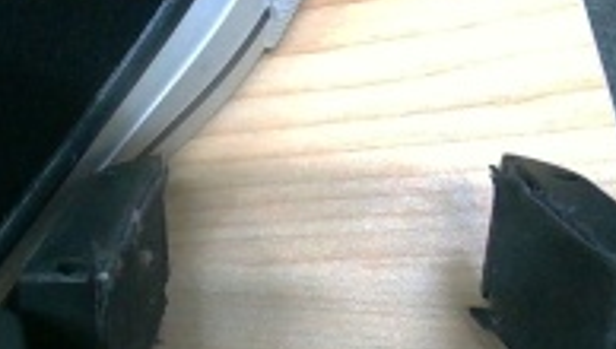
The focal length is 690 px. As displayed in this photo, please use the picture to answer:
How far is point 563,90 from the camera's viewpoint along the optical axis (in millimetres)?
132

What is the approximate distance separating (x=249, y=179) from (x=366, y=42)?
0.038 meters

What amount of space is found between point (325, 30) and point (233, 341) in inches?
2.53

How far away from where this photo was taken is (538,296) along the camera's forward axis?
0.270 feet

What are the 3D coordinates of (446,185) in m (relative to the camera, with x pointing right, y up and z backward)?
(0.023, -0.002, -0.120)

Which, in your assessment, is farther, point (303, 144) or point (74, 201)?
point (303, 144)

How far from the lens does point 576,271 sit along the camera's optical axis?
0.075m

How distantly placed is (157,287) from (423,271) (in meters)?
0.047

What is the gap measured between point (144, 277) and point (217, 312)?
3.1 centimetres

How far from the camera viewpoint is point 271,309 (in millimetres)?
106

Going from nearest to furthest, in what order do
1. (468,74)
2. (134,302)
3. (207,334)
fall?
(134,302) → (207,334) → (468,74)

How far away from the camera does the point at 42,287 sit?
2.35 inches

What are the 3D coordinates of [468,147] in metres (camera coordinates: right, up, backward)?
(0.028, 0.005, -0.124)

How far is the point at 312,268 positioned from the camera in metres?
0.110

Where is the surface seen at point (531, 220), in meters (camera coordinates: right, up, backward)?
(0.026, -0.005, -0.083)

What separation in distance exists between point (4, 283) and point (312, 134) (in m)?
0.065

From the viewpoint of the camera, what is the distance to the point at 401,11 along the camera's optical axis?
0.459ft

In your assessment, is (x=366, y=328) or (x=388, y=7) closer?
(x=366, y=328)

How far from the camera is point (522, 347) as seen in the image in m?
0.086

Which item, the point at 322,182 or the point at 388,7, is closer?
the point at 322,182

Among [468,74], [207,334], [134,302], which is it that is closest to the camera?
[134,302]

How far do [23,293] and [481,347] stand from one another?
71 mm

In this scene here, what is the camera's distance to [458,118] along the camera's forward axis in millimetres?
127
